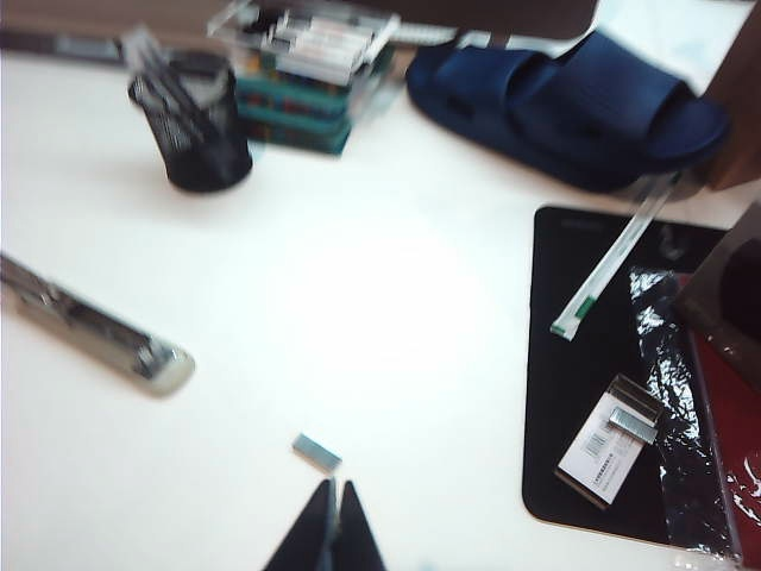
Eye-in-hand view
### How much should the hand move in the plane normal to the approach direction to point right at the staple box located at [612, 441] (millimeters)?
The gripper should go 155 millimeters right and 198 millimeters down.

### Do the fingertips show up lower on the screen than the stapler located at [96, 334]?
Yes.

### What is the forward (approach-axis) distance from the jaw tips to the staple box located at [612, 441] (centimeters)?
19.5 centimeters in the pointing direction.

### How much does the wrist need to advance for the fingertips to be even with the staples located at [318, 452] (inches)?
Approximately 7.6 inches.

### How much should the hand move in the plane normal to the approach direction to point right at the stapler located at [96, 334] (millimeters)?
In the gripper's own frame, pointing the fingers straight at the stapler located at [96, 334] calls for a shift of 212 millimeters left and 161 millimeters down.

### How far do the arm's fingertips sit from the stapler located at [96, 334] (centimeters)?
About 37.0 centimeters from the stapler located at [96, 334].

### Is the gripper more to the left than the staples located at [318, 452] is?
No.

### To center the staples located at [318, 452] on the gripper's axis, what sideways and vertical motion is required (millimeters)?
To center the staples located at [318, 452] on the tool axis, the gripper moves 43 millimeters left and 211 millimeters down.

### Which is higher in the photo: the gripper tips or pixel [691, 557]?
In the photo, the gripper tips appear higher than pixel [691, 557].

